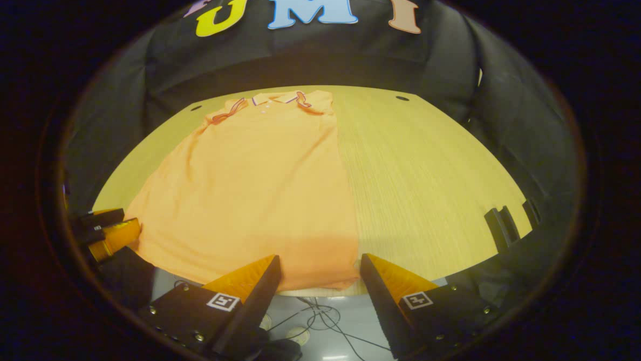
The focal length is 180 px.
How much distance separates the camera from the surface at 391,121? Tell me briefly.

It's 364 mm away.

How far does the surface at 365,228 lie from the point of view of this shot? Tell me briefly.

Somewhere near 171 mm.

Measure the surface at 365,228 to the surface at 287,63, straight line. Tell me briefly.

I'd say 727 mm.

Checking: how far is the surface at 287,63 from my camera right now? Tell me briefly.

Depth: 540 mm.

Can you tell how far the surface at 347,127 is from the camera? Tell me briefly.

Roughly 330 mm from the viewpoint.

